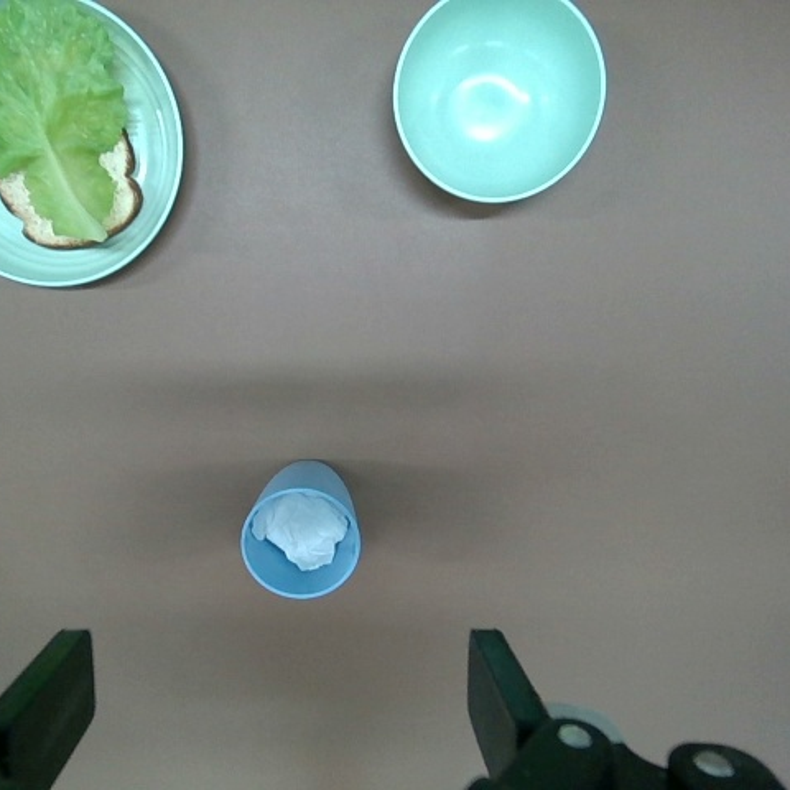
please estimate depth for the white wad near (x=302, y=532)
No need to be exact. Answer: 47 centimetres
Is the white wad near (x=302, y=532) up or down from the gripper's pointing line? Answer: down
